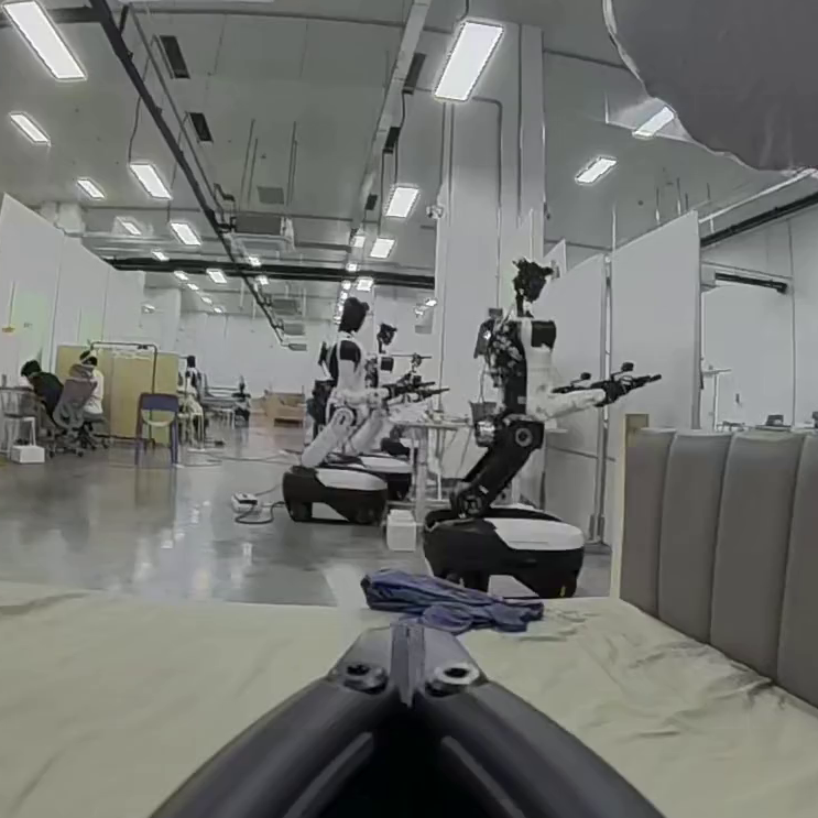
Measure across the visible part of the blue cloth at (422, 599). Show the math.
Physical span ≈ 31.5 cm
Endpoints: (362, 586), (530, 623)
Apparent span = sqrt((530 - 362)^2 + (623 - 586)^2) = 172 px
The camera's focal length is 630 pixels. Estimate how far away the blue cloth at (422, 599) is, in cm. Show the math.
Distance from the camera = focal length * physical span / apparent span = 630 * 31.5 / 172 = 115.4 cm
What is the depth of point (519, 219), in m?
6.62
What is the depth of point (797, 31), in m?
0.94
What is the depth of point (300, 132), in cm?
850.7
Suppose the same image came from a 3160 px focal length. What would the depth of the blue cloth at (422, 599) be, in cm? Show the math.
Distance from the camera = focal length * physical span / apparent span = 3160 * 31.5 / 172 = 578.7 cm
